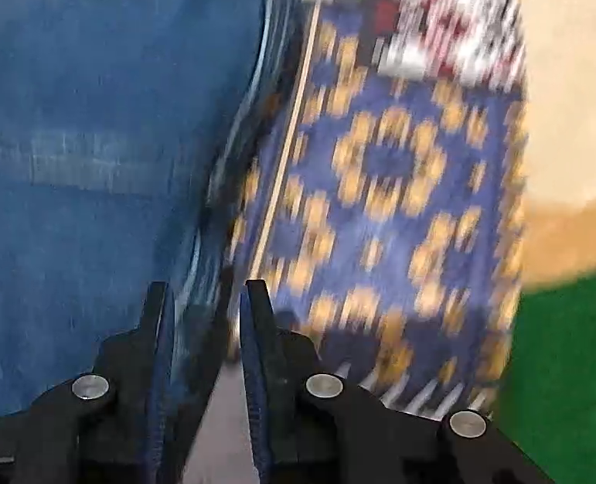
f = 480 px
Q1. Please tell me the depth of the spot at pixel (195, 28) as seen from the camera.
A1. 6.7 in.

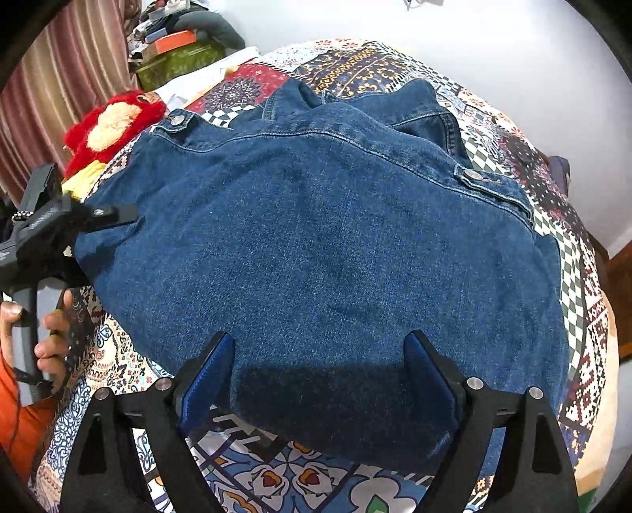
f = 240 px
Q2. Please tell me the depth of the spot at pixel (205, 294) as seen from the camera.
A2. 4.9 in.

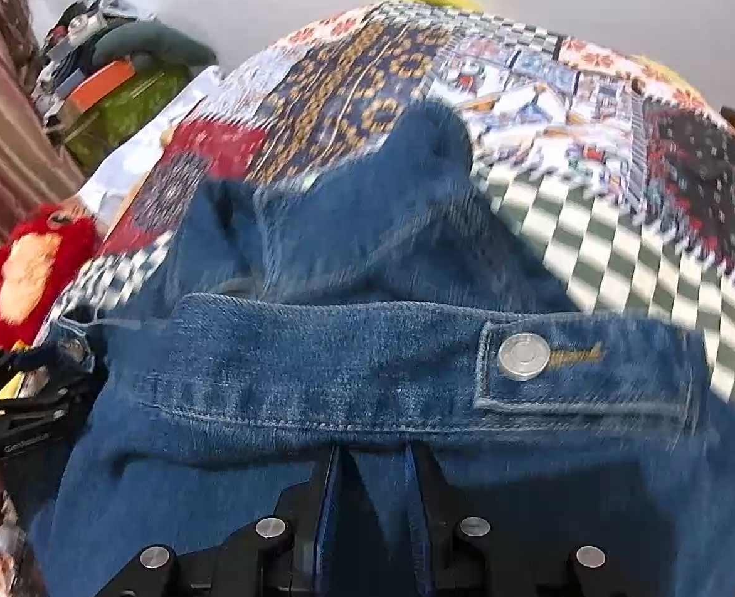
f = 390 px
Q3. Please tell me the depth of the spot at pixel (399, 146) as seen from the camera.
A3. 6.5 in.

